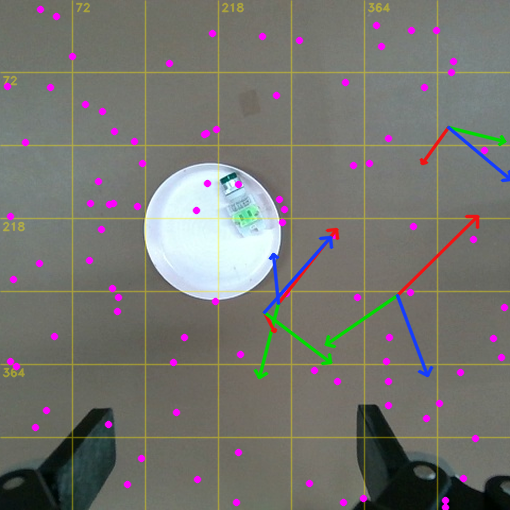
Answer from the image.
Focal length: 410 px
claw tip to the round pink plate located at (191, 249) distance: 425 millimeters.
